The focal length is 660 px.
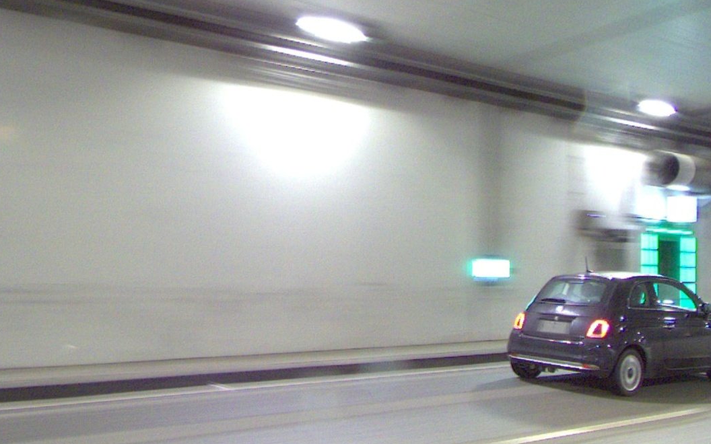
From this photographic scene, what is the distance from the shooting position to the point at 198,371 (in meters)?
7.90

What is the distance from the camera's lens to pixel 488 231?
13.1m

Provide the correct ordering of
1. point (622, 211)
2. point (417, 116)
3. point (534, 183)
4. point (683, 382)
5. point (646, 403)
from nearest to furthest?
point (646, 403), point (683, 382), point (417, 116), point (534, 183), point (622, 211)

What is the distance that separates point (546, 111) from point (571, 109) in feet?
1.58

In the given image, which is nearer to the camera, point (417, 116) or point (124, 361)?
point (124, 361)

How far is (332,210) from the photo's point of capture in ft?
35.7

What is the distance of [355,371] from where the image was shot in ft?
29.9

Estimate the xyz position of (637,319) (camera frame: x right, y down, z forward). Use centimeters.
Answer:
(344, 118, 869)

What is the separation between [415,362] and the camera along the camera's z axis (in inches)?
392

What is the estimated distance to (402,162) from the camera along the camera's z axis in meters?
11.9

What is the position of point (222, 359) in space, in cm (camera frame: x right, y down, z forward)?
(-178, 178, 867)

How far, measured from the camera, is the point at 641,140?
54.0 ft

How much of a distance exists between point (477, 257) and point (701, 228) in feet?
26.8

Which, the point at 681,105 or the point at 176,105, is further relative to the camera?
the point at 681,105

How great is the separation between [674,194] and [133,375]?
13814mm

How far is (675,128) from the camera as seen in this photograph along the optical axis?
1656 centimetres

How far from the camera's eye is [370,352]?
9.95 m

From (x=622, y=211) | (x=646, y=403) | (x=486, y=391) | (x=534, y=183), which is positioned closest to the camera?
(x=646, y=403)

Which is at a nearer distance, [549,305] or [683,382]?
[549,305]

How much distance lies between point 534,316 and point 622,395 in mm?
1310

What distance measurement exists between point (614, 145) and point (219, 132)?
9.82 meters

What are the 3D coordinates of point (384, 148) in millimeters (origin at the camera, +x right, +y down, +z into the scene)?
(452, -1199, 11607)

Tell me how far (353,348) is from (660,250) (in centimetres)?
1038
